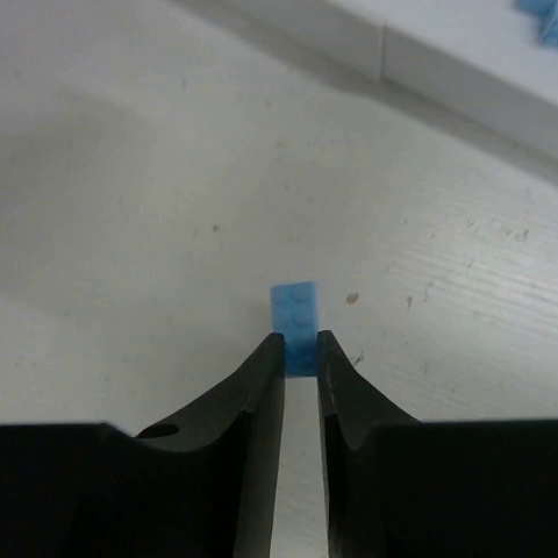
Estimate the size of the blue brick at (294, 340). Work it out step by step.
True size ≈ 3.1 cm
Opposite edges: (292, 284), (296, 376)
Size in the image = √((296 − 292)² + (376 − 284)²) = 92 px
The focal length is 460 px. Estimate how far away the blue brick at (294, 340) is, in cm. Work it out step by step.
Depth = focal length × true size ÷ size in the image = 460 × 3.1 ÷ 92 = 15.5 cm
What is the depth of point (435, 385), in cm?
19.4
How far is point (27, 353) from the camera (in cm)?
21.5
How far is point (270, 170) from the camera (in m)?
0.21
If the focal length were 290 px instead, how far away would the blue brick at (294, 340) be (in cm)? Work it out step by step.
Depth = focal length × true size ÷ size in the image = 290 × 3.1 ÷ 92 = 9.8 cm
